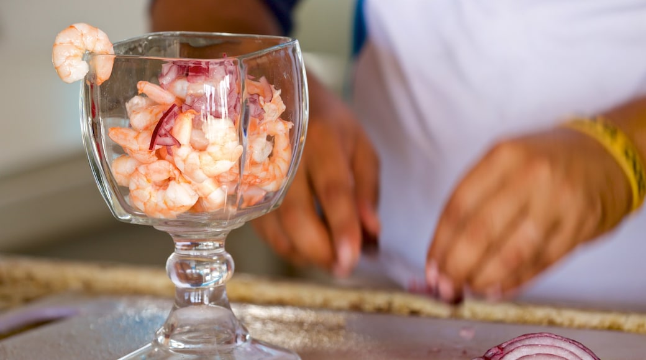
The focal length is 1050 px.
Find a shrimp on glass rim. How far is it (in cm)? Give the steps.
Pixel: (78, 48)
Edge pixels: (51, 49), (113, 58)
Size in the image = √((113 - 51)² + (58 - 49)²) = 63 px
Real size ≈ 2.9 cm
Depth = focal length × real size / size in the image = 1050 × 2.9 / 63 = 48.3 cm
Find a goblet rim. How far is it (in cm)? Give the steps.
Pixel: (204, 35)
Edge pixels: (87, 54), (296, 41)
Size in the image = √((296 - 87)² + (54 - 41)²) = 209 px
Real size ≈ 11.3 cm
Depth = focal length × real size / size in the image = 1050 × 11.3 / 209 = 56.8 cm
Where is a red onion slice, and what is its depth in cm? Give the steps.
Pixel: (164, 129)
Edge pixels: (151, 149), (174, 103)
Size in the image = √((174 - 151)² + (149 - 103)²) = 51 px
Real size ≈ 2.4 cm
Depth = focal length × real size / size in the image = 1050 × 2.4 / 51 = 49.4 cm
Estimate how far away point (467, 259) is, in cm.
71.5
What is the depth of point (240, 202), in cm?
51.5
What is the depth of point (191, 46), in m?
0.575
